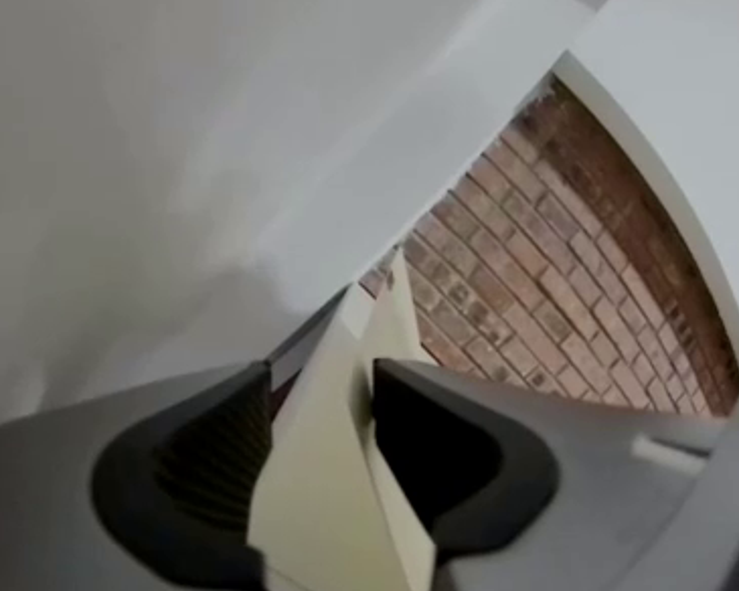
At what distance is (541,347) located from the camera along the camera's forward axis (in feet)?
2.471

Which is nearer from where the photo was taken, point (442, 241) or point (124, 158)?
point (124, 158)

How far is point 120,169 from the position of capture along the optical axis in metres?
0.139

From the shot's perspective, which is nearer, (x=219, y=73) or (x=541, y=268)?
(x=219, y=73)

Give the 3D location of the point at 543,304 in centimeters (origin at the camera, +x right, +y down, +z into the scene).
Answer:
(42.5, 3.7, 72.5)

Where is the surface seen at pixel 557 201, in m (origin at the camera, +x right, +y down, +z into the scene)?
(0.457, -0.202, 0.661)

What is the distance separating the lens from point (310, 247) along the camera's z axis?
0.498m

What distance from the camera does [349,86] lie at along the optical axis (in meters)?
0.275

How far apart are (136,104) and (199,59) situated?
0.044 m

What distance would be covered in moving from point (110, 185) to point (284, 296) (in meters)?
0.385

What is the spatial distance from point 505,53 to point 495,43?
0.025 meters

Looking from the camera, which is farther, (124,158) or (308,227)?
(308,227)

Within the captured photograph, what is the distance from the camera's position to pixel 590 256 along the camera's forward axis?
69.2 cm

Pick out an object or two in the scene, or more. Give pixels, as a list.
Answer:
- cover [331,513]

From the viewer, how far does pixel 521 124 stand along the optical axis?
61.7 cm

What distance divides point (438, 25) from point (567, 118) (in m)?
0.505

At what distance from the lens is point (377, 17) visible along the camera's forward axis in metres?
0.201

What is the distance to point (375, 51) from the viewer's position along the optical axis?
0.832ft
